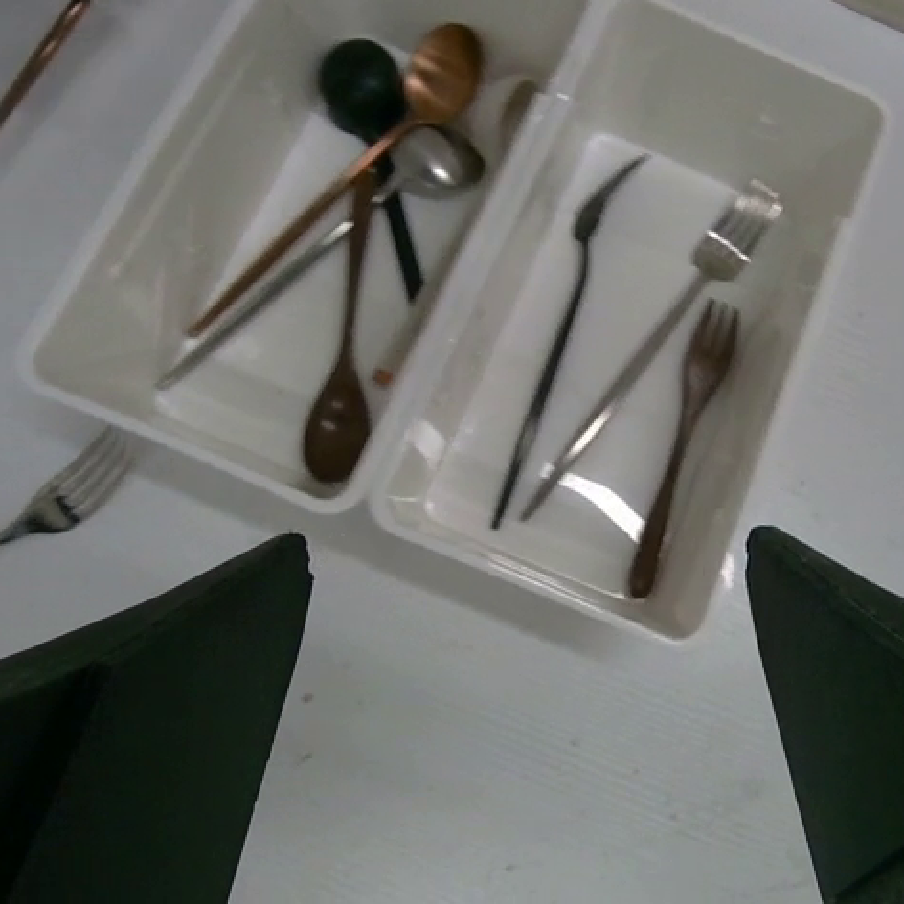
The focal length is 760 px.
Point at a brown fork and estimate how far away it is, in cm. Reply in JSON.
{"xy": [713, 343], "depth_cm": 40.1}
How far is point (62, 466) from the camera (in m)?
0.365
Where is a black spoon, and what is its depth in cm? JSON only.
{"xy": [361, 75], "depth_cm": 39.0}
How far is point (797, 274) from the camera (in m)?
0.363
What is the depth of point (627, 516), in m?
0.383
